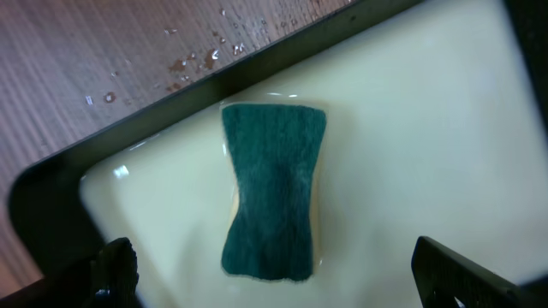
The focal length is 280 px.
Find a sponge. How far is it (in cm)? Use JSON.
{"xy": [272, 132], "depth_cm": 13.3}
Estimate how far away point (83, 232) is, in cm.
15.9
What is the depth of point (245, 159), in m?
0.135
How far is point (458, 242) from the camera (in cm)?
16.1
